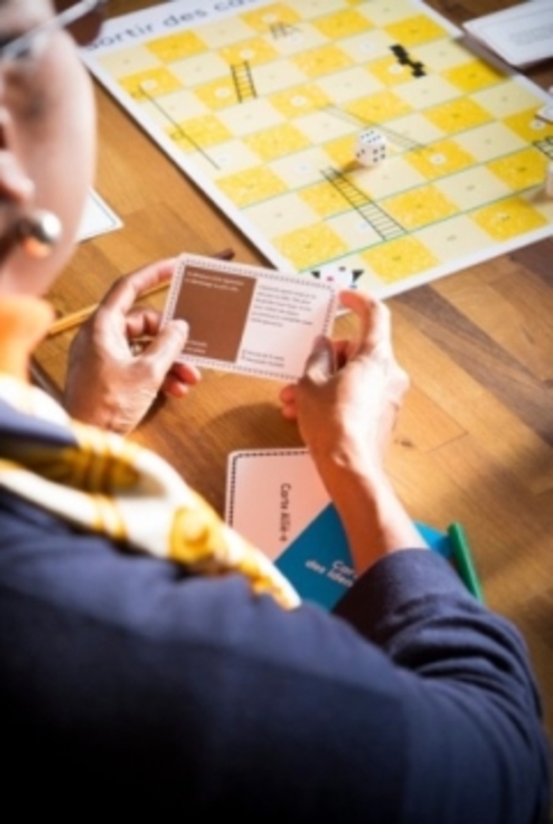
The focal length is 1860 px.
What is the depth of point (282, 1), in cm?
146.6
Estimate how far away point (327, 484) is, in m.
1.02
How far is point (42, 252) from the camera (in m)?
0.78
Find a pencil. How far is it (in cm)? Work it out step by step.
Position in the image: (92, 308)
Edges: (48, 331), (233, 252)
Size in the image = √((233 − 48)² + (331 − 252)²) = 201 px
Real size ≈ 12.5 cm
Distance = focal length × real size ÷ size in the image = 1860 × 12.5 ÷ 201 = 115.7 cm
